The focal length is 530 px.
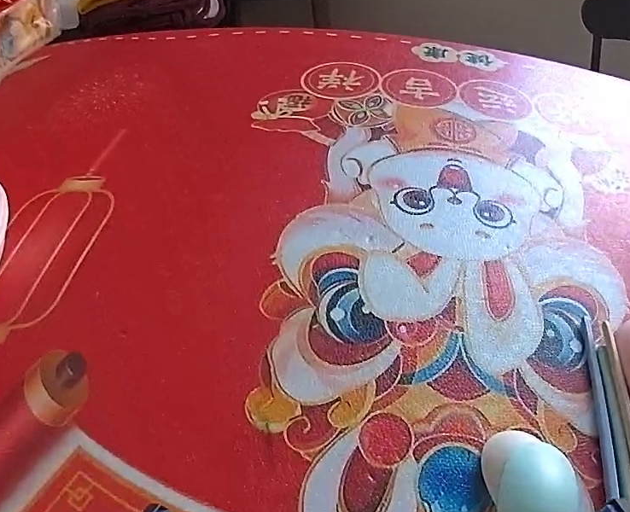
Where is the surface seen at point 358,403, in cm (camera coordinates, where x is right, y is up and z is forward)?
(2.0, -6.9, 24.0)

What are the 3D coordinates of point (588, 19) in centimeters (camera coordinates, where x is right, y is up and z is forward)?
(51.1, 49.9, 87.0)

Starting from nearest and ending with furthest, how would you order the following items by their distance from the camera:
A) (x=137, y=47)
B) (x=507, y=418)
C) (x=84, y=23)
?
(x=507, y=418)
(x=137, y=47)
(x=84, y=23)

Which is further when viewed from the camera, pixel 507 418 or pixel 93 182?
pixel 93 182

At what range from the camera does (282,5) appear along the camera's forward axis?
1.18m

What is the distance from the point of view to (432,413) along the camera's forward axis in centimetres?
23.4

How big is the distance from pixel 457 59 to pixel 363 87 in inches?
5.40

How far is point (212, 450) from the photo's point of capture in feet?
0.74

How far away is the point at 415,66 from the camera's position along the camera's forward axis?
0.52 meters

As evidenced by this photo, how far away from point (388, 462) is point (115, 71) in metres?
0.51

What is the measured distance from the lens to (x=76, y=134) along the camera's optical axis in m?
0.44

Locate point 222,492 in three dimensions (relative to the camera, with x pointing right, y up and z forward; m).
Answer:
(-0.043, -0.100, 0.209)

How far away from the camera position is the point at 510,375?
248 mm

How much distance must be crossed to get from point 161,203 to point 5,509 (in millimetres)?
221

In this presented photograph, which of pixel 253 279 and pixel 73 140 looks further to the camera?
pixel 73 140

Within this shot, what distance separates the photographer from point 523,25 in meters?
1.15

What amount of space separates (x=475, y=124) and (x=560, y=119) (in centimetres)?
9.5

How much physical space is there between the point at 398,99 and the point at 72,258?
0.989ft

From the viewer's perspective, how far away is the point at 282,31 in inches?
23.40

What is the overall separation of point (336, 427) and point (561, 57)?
1282 millimetres

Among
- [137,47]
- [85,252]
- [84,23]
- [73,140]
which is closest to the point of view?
[85,252]

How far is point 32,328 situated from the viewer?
0.923ft

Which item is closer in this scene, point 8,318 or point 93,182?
point 8,318
